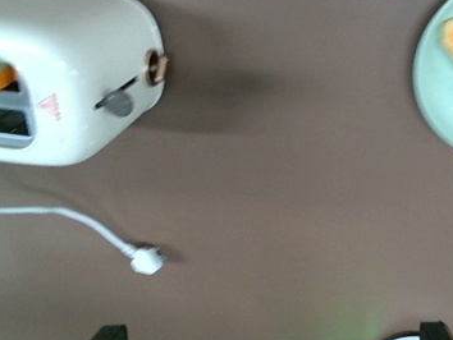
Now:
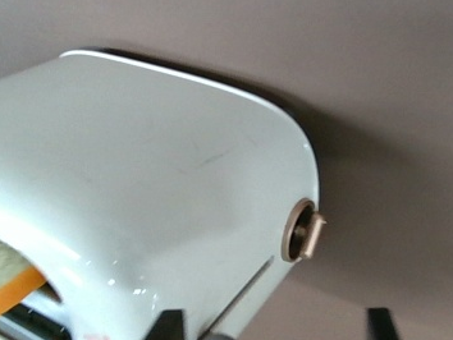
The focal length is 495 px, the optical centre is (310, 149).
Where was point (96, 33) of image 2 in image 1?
out of view
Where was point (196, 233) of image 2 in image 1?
[96, 45]
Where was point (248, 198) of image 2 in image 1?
[121, 38]
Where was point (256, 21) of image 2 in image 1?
out of view
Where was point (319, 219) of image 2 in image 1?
[164, 58]
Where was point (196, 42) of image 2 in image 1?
out of view
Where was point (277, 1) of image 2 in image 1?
out of view
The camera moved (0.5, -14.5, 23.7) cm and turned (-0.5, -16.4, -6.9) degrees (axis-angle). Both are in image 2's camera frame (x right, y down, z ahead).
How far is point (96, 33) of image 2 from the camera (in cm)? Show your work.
In image 1: out of view, so can't triangulate
Estimated depth ≈ 36.1 cm
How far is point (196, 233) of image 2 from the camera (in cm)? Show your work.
In image 1: (96, 45)
Lens distortion: small
With the camera's turn undone = (96, 45) rotated by (0.5, 16.4, 6.9) degrees = (262, 33)
Parallax in y = 33 - 233 = -200 px
Pixels from centre = 33 - 149 = -116 px
Depth = (focal length · move down - pixels from centre · move ahead) / parallax = (495 · (-14.5) - (-116) · 23.7) / (-200) = (-7177.5 - (-2749.2)) / (-200) = -4428.3 / (-200) = 22.1 cm
